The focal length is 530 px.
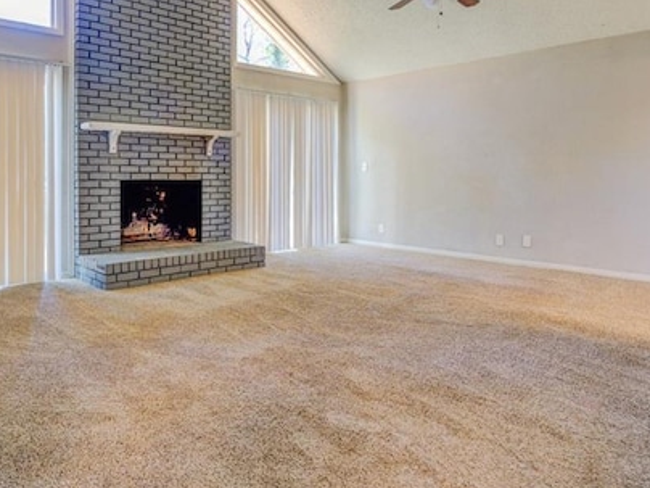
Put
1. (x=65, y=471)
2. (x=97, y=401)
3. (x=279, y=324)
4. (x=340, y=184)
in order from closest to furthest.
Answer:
(x=65, y=471) → (x=97, y=401) → (x=279, y=324) → (x=340, y=184)

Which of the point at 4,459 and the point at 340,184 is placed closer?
the point at 4,459

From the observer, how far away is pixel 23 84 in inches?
184

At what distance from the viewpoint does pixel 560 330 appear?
3797mm

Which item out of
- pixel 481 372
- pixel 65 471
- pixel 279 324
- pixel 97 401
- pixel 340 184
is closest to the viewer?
pixel 65 471

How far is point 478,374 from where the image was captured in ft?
9.59

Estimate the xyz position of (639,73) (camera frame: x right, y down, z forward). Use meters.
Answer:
(3.10, -1.70, 5.54)

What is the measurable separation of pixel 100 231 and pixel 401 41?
4282 mm

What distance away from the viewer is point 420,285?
5164mm

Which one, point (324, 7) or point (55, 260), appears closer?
point (55, 260)

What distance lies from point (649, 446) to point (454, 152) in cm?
521

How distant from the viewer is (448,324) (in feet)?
12.7

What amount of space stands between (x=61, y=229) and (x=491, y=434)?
4437mm

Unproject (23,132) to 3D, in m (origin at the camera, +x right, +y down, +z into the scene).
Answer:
(-2.83, -1.04, 4.71)

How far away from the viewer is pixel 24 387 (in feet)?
8.22

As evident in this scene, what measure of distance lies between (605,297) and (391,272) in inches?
76.7

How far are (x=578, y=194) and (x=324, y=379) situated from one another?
4456mm

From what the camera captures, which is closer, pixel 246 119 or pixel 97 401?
pixel 97 401

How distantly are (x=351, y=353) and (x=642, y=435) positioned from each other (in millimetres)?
1437

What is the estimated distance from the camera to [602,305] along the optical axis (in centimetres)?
461

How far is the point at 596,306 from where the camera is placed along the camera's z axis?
14.9 feet

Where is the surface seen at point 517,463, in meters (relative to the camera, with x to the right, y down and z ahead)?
(0.69, 0.79, 2.04)

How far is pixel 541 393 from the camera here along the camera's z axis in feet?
8.86
